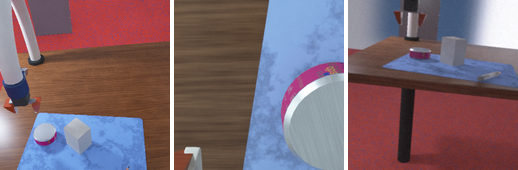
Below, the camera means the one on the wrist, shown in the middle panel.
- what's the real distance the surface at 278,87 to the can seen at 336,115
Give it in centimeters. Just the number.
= 5.4
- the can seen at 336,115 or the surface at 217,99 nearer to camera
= can seen at 336,115
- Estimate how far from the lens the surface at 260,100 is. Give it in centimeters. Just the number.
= 23.9
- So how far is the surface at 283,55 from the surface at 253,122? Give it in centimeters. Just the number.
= 6.5
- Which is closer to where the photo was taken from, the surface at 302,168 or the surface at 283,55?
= surface at 283,55
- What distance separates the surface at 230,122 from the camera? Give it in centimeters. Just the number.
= 24.9
